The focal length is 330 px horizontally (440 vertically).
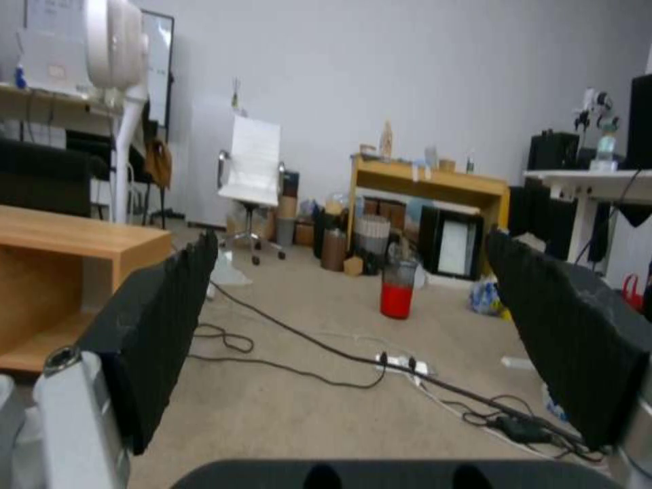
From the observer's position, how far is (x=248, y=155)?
2919mm

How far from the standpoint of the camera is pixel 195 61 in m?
3.571

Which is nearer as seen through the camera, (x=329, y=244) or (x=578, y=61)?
(x=329, y=244)

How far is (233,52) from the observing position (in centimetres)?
358.6

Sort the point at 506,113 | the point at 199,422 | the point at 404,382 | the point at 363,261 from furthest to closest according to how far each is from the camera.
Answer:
the point at 506,113, the point at 363,261, the point at 404,382, the point at 199,422

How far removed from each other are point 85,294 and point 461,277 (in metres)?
2.709

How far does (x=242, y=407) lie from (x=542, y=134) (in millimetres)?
4256

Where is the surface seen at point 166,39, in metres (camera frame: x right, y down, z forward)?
(-1.668, -1.611, 3.416)

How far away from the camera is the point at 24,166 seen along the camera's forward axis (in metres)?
1.039

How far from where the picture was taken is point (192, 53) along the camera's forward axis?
3.562 metres

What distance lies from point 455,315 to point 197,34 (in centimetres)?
333.6

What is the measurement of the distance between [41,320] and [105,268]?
0.192 metres

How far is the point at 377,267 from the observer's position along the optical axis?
2.906 m

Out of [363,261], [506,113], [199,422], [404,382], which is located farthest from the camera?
[506,113]

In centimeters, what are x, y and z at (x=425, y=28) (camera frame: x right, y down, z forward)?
(110.4, -182.4, 369.6)

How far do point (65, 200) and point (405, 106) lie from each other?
3.400 metres

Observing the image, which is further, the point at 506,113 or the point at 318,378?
the point at 506,113

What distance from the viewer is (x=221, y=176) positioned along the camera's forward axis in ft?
8.800

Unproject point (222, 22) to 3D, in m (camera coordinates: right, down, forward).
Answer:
(-1.129, -1.802, 3.548)

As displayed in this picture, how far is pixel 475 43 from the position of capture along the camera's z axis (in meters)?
3.754

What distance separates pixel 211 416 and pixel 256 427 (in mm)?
138

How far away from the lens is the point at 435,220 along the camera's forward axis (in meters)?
2.995
